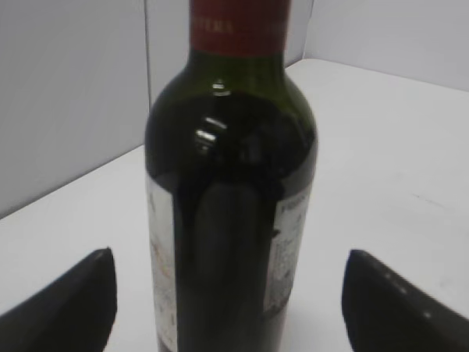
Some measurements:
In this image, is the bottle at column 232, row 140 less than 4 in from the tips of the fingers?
Yes
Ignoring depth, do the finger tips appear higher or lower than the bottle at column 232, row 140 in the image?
Lower
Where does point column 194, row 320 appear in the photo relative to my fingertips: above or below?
Below
